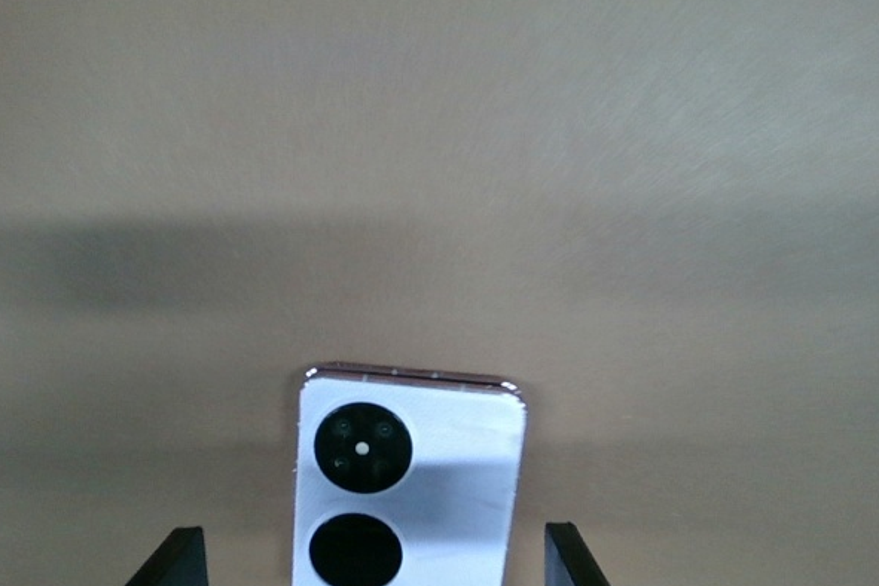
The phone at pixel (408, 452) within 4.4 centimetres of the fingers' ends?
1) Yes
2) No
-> 1
